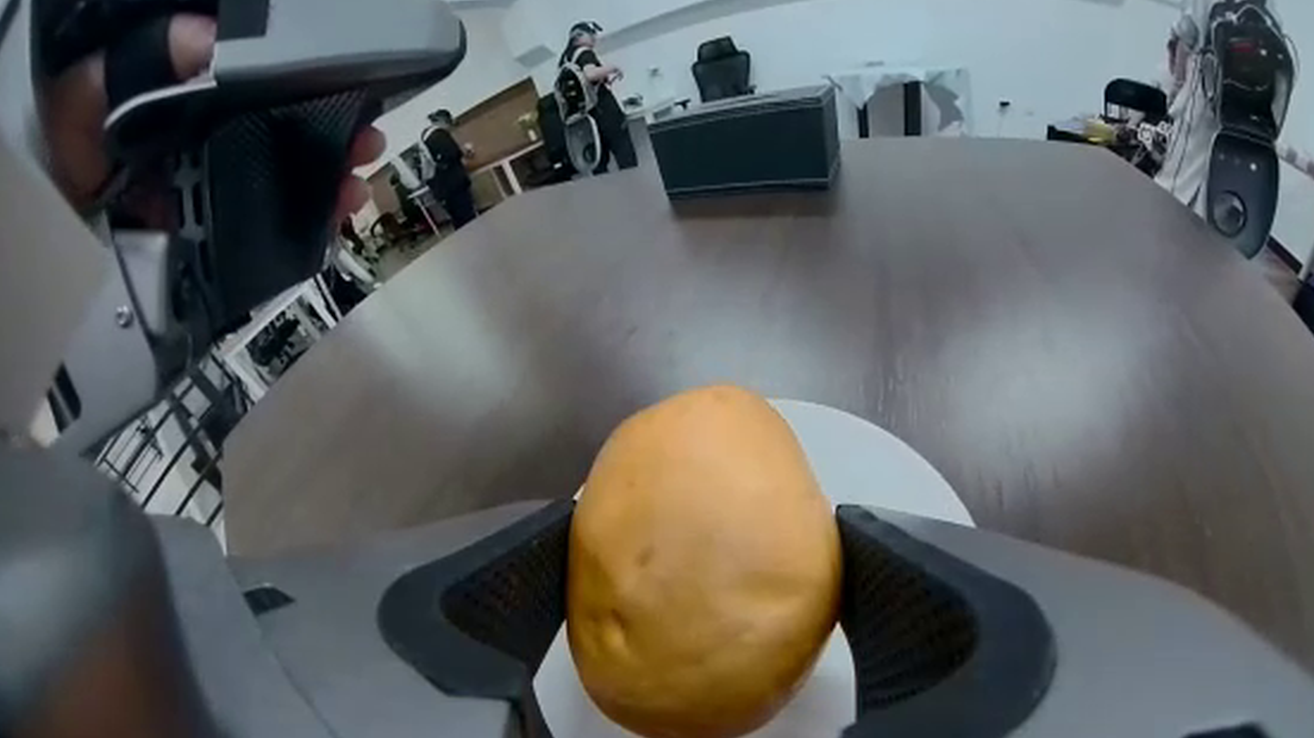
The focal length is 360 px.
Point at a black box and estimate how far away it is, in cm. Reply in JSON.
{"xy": [774, 141], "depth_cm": 36.9}
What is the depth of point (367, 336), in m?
0.41
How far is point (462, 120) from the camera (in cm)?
409.7
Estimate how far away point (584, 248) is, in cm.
41.1
